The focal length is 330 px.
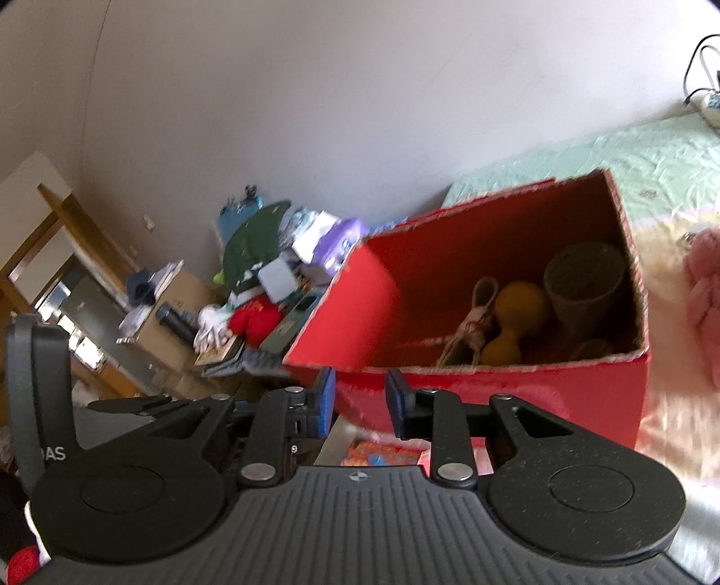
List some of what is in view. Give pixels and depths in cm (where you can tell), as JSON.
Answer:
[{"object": "fuzzy pink plush toy", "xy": [704, 288]}, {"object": "crinkled mint-green bedspread", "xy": [630, 162], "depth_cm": 35.8}]

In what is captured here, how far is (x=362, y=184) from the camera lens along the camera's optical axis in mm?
797

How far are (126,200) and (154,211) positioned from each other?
24.9 centimetres

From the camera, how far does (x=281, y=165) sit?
2.791 ft

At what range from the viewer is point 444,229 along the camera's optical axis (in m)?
0.331

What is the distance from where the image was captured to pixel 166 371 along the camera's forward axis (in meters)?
1.092

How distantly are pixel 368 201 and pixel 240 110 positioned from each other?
429 millimetres

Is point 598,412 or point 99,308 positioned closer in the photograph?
point 598,412

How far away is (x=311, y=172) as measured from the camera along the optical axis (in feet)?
2.720

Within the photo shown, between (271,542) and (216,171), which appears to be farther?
(216,171)

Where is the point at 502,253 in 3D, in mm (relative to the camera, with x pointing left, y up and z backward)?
(-146, 39, -321)

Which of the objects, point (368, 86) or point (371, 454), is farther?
point (368, 86)

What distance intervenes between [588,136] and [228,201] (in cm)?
103.4

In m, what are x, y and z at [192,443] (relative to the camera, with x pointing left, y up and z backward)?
(0.036, -0.033, -0.060)

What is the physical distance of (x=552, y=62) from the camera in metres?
0.408

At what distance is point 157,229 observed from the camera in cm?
140.5

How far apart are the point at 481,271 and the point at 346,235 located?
1.282 ft

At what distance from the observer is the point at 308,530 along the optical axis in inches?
1.62
